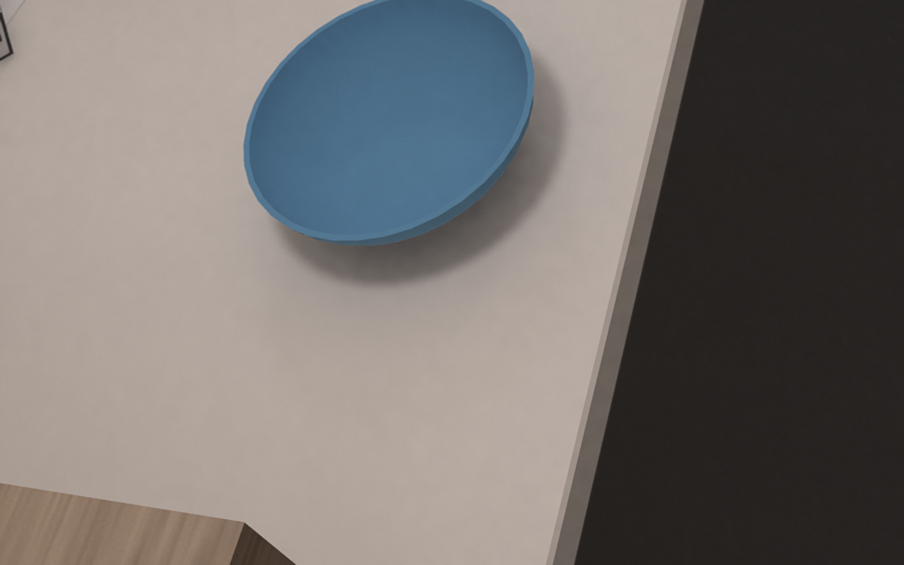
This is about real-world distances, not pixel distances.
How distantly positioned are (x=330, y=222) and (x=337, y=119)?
66 millimetres

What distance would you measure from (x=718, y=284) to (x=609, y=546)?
0.895 ft

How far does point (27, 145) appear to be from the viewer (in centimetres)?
74.6

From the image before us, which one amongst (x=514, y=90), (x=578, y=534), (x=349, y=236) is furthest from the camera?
(x=514, y=90)

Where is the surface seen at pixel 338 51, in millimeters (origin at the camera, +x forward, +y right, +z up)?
(666, -56, 115)

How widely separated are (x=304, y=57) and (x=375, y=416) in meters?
0.19

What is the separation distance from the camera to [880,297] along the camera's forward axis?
3.930ft

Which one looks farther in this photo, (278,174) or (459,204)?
(278,174)

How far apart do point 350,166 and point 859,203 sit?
2.431 feet

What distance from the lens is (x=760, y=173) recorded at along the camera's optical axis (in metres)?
1.31

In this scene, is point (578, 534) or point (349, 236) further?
point (349, 236)

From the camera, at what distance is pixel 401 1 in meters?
0.66

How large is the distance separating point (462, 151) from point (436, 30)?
0.222 ft

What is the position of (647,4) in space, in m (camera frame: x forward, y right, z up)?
(0.648, 0.095, 0.134)

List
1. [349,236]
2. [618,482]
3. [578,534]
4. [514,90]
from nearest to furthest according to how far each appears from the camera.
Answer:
[578,534] < [349,236] < [514,90] < [618,482]

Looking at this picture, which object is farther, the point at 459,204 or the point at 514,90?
the point at 514,90

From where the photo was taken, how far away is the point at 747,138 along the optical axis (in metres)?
1.33

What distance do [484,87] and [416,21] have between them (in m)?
0.05

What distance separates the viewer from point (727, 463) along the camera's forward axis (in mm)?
1165

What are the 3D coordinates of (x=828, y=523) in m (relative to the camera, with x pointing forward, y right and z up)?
(1.108, 0.311, -0.199)

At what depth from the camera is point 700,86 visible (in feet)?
4.55

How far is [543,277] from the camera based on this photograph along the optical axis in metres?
0.58

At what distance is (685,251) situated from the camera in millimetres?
1291
